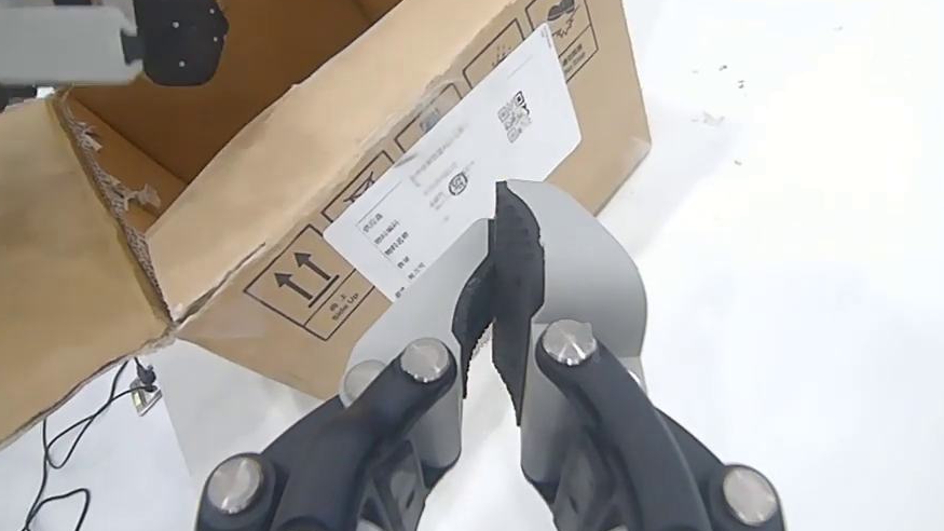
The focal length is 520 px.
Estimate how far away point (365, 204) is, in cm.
19.7
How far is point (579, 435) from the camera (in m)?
0.08
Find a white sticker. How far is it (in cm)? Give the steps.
Location: (517, 126)
Endpoints: (361, 271), (565, 81)
Size in pixels = √((565 − 361)² + (271 − 81)²) = 279 px
Physical size ≈ 12.5 cm
Depth = focal length × physical size / size in pixels = 520 × 12.5 / 279 = 23.3 cm
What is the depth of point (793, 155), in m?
0.29
